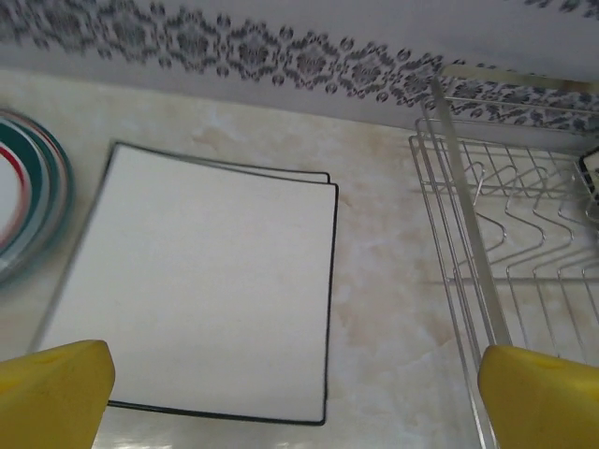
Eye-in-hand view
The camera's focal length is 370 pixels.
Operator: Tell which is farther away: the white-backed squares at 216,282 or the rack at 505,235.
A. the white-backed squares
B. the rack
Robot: B
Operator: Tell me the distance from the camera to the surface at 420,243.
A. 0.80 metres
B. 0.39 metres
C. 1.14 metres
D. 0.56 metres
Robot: B
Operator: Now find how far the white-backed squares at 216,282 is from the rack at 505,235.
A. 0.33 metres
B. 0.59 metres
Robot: A
